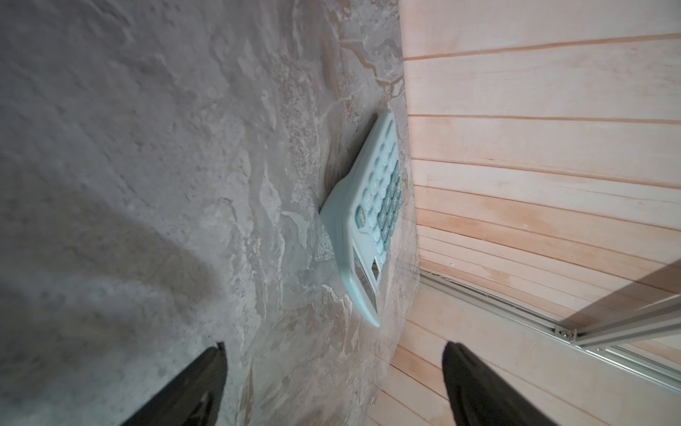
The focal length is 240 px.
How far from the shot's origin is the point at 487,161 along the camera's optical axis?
12.37 inches

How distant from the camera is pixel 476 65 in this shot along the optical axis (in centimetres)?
23.0

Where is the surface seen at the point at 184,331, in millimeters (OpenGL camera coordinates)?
(-66, -47, -106)

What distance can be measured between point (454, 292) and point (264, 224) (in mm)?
709

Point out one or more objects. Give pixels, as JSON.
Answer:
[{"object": "pale teal calculator", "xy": [372, 206]}]

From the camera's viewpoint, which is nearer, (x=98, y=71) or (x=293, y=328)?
(x=98, y=71)

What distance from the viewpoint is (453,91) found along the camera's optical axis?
0.852ft

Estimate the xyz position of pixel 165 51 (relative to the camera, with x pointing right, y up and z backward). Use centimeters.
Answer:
(-5.3, 4.9, -7.5)

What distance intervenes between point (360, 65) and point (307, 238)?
0.116 m

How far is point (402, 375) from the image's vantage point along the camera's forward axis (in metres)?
0.659

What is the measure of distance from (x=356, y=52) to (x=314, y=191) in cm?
8.9

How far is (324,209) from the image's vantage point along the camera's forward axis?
0.163m

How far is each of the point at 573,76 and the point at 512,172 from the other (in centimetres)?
12.3

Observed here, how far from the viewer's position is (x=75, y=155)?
6.5 cm

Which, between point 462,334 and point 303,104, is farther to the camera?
point 462,334

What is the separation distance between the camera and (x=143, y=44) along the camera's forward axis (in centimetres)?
7.0

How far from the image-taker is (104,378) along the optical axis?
0.084 meters

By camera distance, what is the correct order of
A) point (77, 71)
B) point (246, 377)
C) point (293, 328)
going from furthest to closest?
point (293, 328)
point (246, 377)
point (77, 71)
